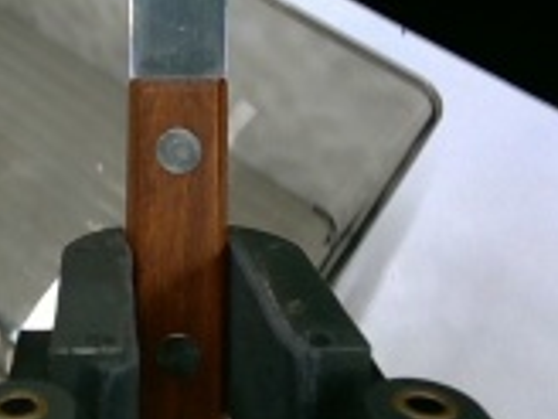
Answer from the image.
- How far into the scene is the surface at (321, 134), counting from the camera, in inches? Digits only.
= 11.3
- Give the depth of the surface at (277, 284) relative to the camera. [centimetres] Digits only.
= 8.4
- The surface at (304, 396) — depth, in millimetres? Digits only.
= 72
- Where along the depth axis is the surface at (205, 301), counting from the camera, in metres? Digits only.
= 0.090
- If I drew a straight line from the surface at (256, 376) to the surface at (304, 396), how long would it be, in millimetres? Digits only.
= 12
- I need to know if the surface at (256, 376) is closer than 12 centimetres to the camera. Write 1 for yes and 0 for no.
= 1
